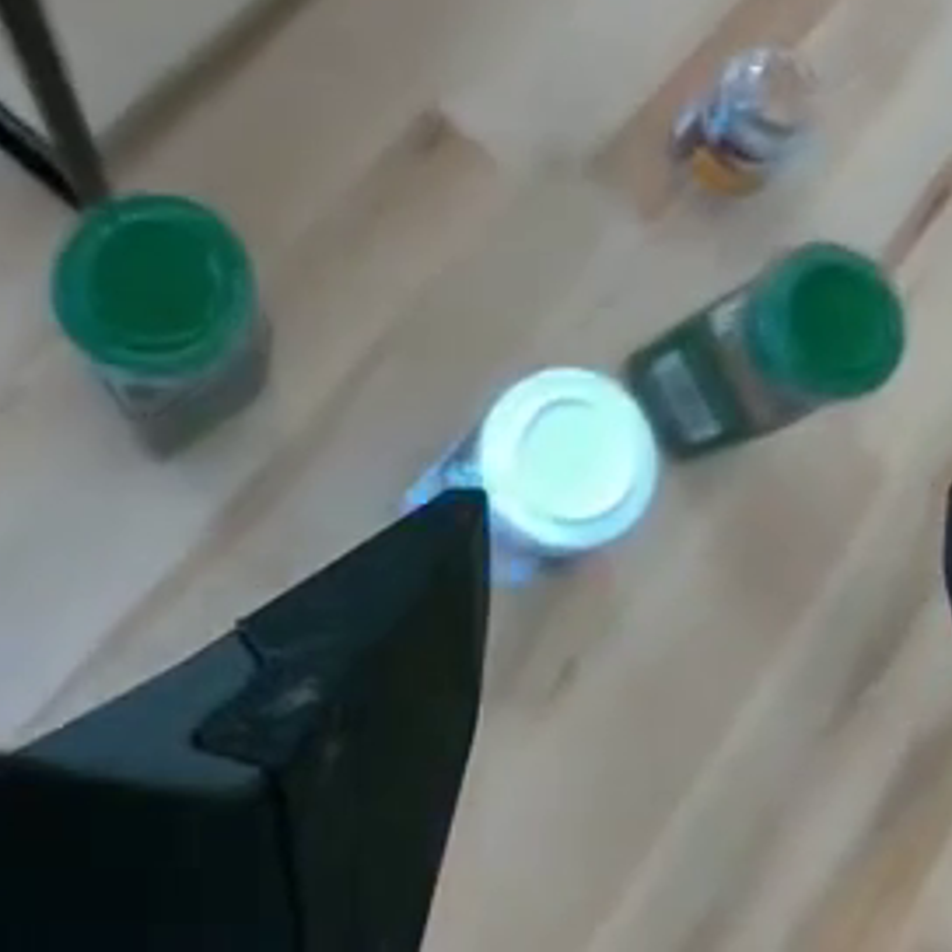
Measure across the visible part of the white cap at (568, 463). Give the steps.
Physical span ~ 4.5 cm
Endpoints: (543, 371), (592, 547)
Apparent span = sqrt((592 - 543)**2 + (547 - 371)**2) = 183 px
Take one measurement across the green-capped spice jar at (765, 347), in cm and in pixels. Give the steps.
Physical span ~ 4.1 cm
Endpoints: (736, 288), (800, 416)
Apparent span = sqrt((800 - 736)**2 + (416 - 288)**2) = 143 px
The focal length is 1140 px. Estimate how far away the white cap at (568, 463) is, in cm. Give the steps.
Depth = focal length * physical span / apparent span = 1140 * 4.5 / 183 = 28.0 cm
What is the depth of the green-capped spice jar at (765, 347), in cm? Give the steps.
Depth = focal length * physical span / apparent span = 1140 * 4.1 / 143 = 32.7 cm
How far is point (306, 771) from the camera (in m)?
0.060
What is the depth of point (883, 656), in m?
0.410
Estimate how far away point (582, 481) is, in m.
0.279
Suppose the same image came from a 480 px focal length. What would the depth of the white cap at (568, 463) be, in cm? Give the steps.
Depth = focal length * physical span / apparent span = 480 * 4.5 / 183 = 11.8 cm
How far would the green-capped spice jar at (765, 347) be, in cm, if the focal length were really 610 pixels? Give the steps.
Depth = focal length * physical span / apparent span = 610 * 4.1 / 143 = 17.5 cm
